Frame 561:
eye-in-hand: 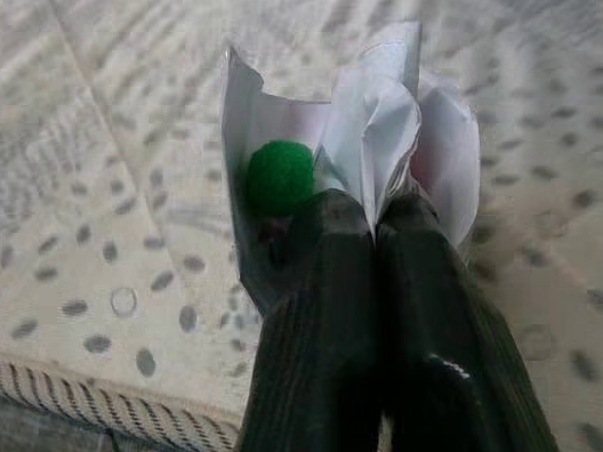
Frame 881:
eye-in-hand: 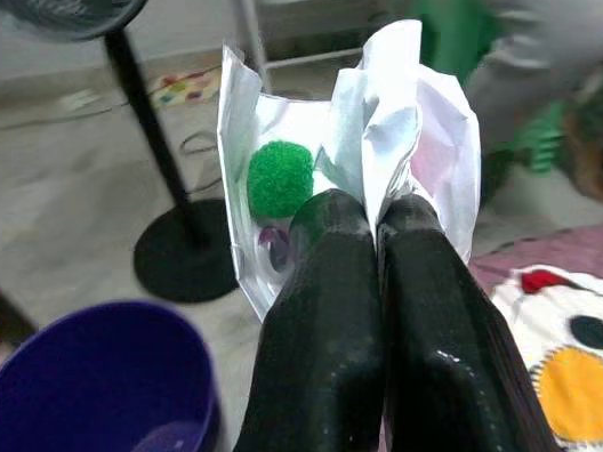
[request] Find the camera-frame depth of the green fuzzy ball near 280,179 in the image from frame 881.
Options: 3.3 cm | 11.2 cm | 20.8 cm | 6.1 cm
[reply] 11.2 cm
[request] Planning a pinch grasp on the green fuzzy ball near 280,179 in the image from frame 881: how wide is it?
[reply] 1.6 cm
